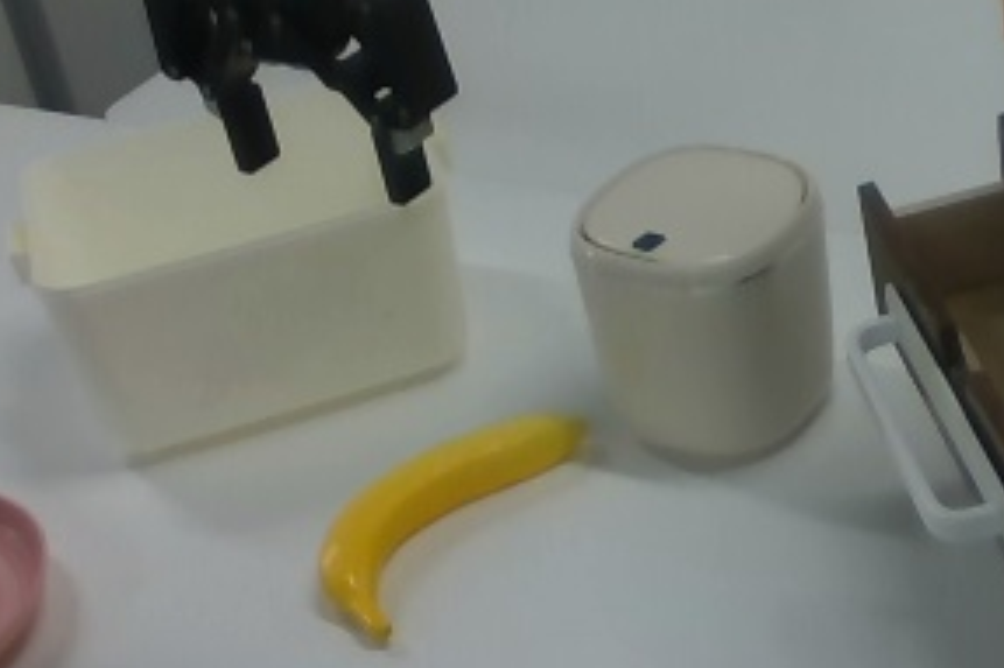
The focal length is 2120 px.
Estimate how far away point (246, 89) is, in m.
0.948
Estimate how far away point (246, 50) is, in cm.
90.8
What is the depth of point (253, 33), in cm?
89.9
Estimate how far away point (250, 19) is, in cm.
89.5
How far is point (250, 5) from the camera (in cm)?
89.0
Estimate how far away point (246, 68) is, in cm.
94.5
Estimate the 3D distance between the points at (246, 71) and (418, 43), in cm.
12.0
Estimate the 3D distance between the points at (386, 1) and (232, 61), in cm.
10.2
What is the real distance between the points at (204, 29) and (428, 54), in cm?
13.4
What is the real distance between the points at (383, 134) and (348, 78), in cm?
2.8
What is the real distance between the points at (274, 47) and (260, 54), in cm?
1.1
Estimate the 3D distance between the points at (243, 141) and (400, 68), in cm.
12.7
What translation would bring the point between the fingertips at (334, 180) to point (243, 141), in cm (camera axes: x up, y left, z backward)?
1.8, 4.3, -0.9
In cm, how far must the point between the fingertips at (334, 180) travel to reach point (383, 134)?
6.1
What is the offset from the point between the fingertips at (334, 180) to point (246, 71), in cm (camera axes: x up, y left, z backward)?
4.9, 4.0, -0.5
